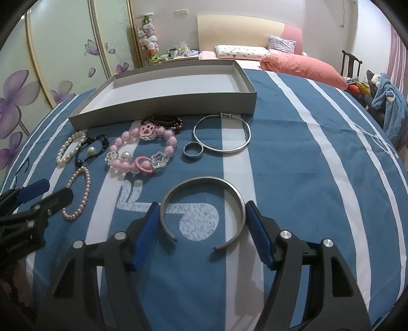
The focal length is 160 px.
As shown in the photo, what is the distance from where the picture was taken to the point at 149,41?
143.3 cm

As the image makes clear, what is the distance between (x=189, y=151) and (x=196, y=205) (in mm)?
63

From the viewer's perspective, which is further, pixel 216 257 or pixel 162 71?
pixel 162 71

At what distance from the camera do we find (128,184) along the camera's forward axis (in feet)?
0.476

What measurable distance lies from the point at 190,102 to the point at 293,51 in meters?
2.290

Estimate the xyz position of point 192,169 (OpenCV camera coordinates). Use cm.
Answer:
(-1.1, 0.4, 15.3)

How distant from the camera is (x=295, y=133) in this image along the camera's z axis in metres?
0.180

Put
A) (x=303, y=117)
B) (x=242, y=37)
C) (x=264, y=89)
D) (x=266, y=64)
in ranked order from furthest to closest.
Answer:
(x=242, y=37)
(x=266, y=64)
(x=264, y=89)
(x=303, y=117)

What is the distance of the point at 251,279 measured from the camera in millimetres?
87

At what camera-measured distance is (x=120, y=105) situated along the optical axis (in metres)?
0.191

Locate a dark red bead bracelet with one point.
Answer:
[165,122]

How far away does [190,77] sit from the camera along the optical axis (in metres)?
0.311

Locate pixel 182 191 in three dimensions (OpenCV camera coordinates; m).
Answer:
(-0.019, 0.022, 0.138)

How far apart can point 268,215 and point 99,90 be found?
41.0 cm

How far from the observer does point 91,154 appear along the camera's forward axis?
171 millimetres

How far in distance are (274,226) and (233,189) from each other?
0.055 metres

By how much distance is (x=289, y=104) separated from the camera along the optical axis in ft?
0.754

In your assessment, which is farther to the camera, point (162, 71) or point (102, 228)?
point (162, 71)
